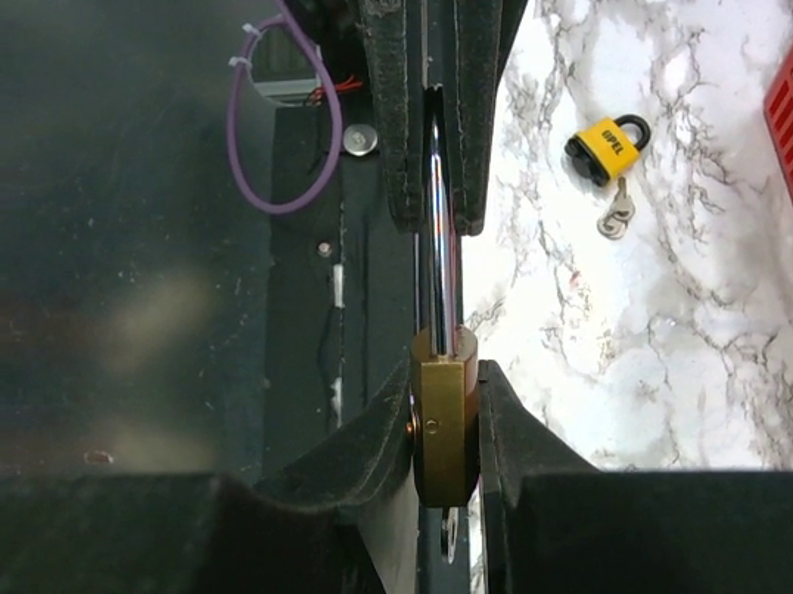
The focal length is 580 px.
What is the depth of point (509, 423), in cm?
9.8
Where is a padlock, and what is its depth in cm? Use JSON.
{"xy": [600, 149], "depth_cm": 46.1}
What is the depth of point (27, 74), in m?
0.539
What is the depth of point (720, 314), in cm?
45.8
